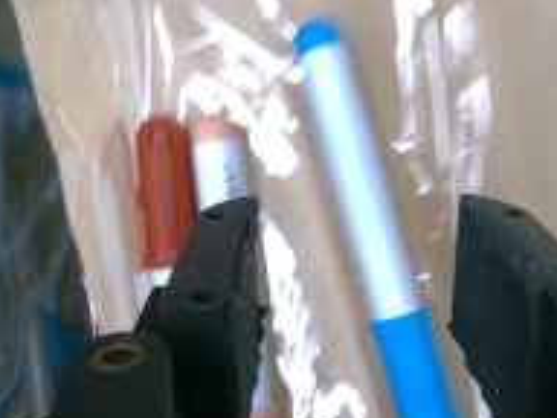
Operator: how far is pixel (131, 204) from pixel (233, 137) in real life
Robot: 4.3 cm
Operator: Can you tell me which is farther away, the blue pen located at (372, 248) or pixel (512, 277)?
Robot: The blue pen located at (372, 248)
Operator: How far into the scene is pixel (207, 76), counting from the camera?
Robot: 20.4 cm
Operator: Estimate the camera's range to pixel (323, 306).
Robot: 19.6 cm
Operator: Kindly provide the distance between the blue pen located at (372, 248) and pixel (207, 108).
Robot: 7.1 cm
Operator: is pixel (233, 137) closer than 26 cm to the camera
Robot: Yes
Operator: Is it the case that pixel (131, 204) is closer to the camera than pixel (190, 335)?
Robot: No
